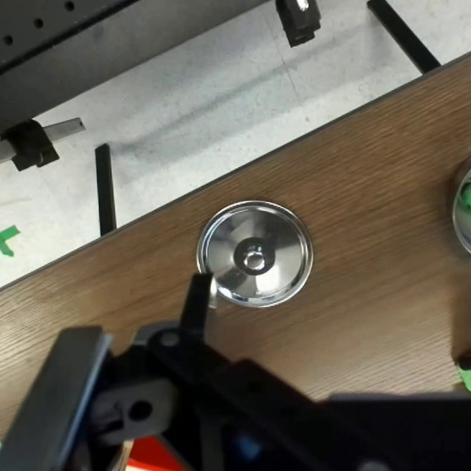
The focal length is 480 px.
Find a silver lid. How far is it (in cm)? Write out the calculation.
Location: (256, 247)
Endpoints: (221, 211), (292, 296)
Apparent size = sqrt((292 - 221)**2 + (296 - 211)**2) = 111 px
Actual size ~ 9.7 cm
Distance = focal length * actual size / apparent size = 480 * 9.7 / 111 = 41.9 cm
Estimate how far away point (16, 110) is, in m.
0.395
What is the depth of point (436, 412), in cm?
8.8
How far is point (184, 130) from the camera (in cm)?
107.5
